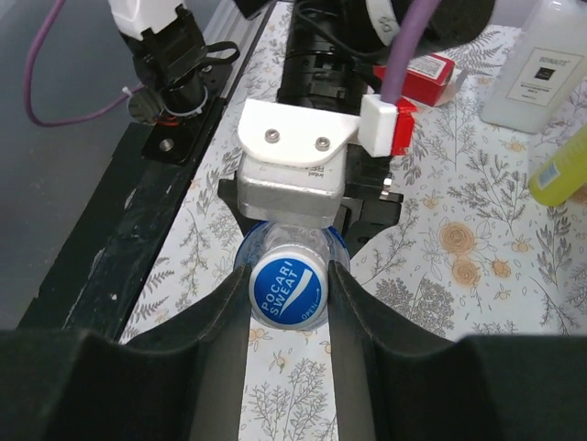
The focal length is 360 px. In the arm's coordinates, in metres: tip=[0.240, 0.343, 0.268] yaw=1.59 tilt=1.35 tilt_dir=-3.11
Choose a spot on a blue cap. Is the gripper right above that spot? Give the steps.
Blue cap: at (288, 285)
Going straight down, the gripper lands at: (290, 270)
Offset right in the picture ≈ 0.001 m
Offset up in the picture ≈ -0.012 m
Picture right, in the arm's axes = (cos(yaw), sin(yaw)) = (cos(1.59), sin(1.59)) = (-0.019, 1.000)
Picture up, in the arm's axes = (-sin(yaw), cos(yaw)) = (-1.000, -0.019)
Move = offset right × picture right + offset up × picture up = 0.001 × (-0.019, 1.000) + (-0.012) × (-1.000, -0.019) = (0.012, 0.001) m
Target = tip + move = (0.240, 0.343) + (0.012, 0.001) = (0.252, 0.344) m
Length of the move = √(0.012² + 0.001²) = 0.012 m
Lined up (within 0.02 m)? 0.012 < 0.02, so yes
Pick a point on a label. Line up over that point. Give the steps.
Label: at (547, 71)
Going straight down, the gripper lands at: (290, 270)
Offset right in the picture ≈ 0.264 m
Offset up in the picture ≈ 0.272 m
Picture right, in the arm's axes = (cos(yaw), sin(yaw)) = (cos(1.59), sin(1.59)) = (-0.019, 1.000)
Picture up, in the arm's axes = (-sin(yaw), cos(yaw)) = (-1.000, -0.019)
Move = offset right × picture right + offset up × picture up = 0.264 × (-0.019, 1.000) + 0.272 × (-1.000, -0.019) = (-0.277, 0.259) m
Target = tip + move = (0.240, 0.343) + (-0.277, 0.259) = (-0.037, 0.602) m
Length of the move = √((-0.277)² + 0.259²) = 0.379 m
Already lined up (within 0.02 m)? 0.379 ≥ 0.02, so no
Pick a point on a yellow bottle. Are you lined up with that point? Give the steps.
Yellow bottle: at (561, 176)
Going straight down, the gripper lands at: (290, 270)
Offset right in the picture ≈ 0.274 m
Offset up in the picture ≈ 0.169 m
Picture right, in the arm's axes = (cos(yaw), sin(yaw)) = (cos(1.59), sin(1.59)) = (-0.019, 1.000)
Picture up, in the arm's axes = (-sin(yaw), cos(yaw)) = (-1.000, -0.019)
Move = offset right × picture right + offset up × picture up = 0.274 × (-0.019, 1.000) + 0.169 × (-1.000, -0.019) = (-0.174, 0.271) m
Target = tip + move = (0.240, 0.343) + (-0.174, 0.271) = (0.066, 0.614) m
Length of the move = √((-0.174)² + 0.271²) = 0.322 m
Lined up (within 0.02 m)? 0.322 ≥ 0.02, so no
